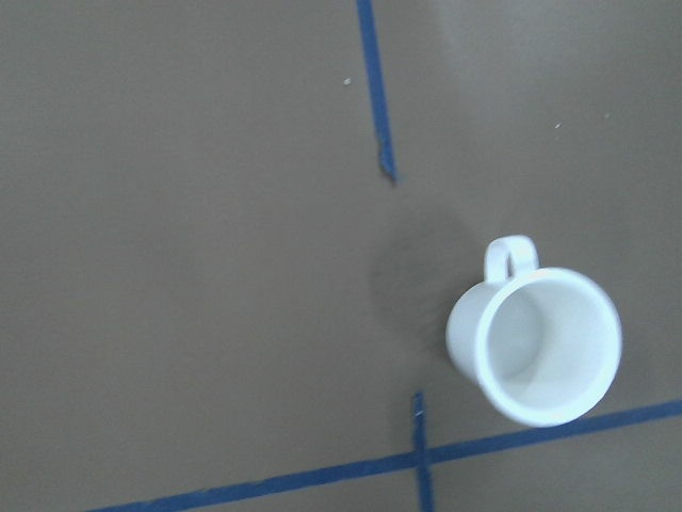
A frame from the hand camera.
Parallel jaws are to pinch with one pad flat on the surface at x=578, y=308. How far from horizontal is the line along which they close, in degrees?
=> 25 deg
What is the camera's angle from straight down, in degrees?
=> 7 deg
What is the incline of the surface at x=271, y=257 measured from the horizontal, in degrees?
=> 0 deg
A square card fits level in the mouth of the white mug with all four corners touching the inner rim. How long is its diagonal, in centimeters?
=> 7.9 centimeters
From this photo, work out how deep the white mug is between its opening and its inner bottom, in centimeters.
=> 4.8 centimeters
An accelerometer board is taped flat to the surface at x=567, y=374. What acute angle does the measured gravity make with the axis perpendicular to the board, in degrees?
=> 64 deg
